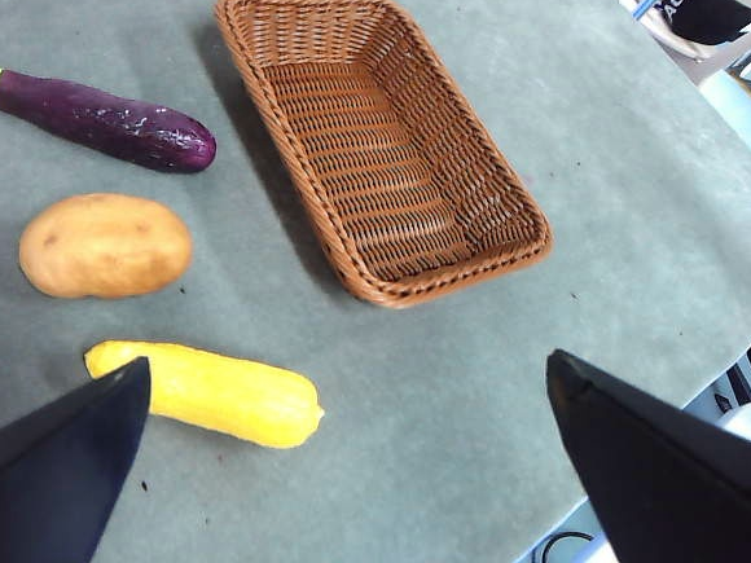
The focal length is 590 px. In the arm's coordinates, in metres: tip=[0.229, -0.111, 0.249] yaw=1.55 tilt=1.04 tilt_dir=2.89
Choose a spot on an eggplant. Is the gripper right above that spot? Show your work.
Eggplant: pixel (153, 136)
Going straight down, the gripper lands at: (191, 556)
Error right in the picture ≈ -0.072 m
Error up in the picture ≈ 0.249 m
Picture right, in the arm's axes = (cos(yaw), sin(yaw)) = (cos(1.55), sin(1.55)) = (0.021, 1.000)
Picture up, in the arm's axes = (-sin(yaw), cos(yaw)) = (-1.000, 0.021)
Move = error right × picture right + error up × picture up = -0.072 × (0.021, 1.000) + 0.249 × (-1.000, 0.021) = (-0.251, -0.067) m
Target = tip + move = (0.229, -0.111) + (-0.251, -0.067) = (-0.022, -0.178) m
Length of the move = √((-0.251)² + (-0.067)²) = 0.260 m
Lined up (within 0.02 m)? 0.260 ≥ 0.02, so no
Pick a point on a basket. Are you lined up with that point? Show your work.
Basket: pixel (421, 212)
Going straight down, the gripper lands at: (191, 556)
Error right in the picture ≈ 0.150 m
Error up in the picture ≈ 0.271 m
Picture right, in the arm's axes = (cos(yaw), sin(yaw)) = (cos(1.55), sin(1.55)) = (0.021, 1.000)
Picture up, in the arm's axes = (-sin(yaw), cos(yaw)) = (-1.000, 0.021)
Move = error right × picture right + error up × picture up = 0.150 × (0.021, 1.000) + 0.271 × (-1.000, 0.021) = (-0.268, 0.156) m
Target = tip + move = (0.229, -0.111) + (-0.268, 0.156) = (-0.039, 0.045) m
Length of the move = √((-0.268)² + 0.156²) = 0.310 m
Lined up (within 0.02 m)? 0.310 ≥ 0.02, so no
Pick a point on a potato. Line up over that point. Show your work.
Potato: pixel (96, 245)
Going straight down, the gripper lands at: (191, 556)
Error right in the picture ≈ -0.083 m
Error up in the picture ≈ 0.141 m
Picture right, in the arm's axes = (cos(yaw), sin(yaw)) = (cos(1.55), sin(1.55)) = (0.021, 1.000)
Picture up, in the arm's axes = (-sin(yaw), cos(yaw)) = (-1.000, 0.021)
Move = error right × picture right + error up × picture up = -0.083 × (0.021, 1.000) + 0.141 × (-1.000, 0.021) = (-0.143, -0.080) m
Target = tip + move = (0.229, -0.111) + (-0.143, -0.080) = (0.086, -0.191) m
Length of the move = √((-0.143)² + (-0.080)²) = 0.164 m
Lined up already (within 0.02 m)? 0.164 ≥ 0.02, so no
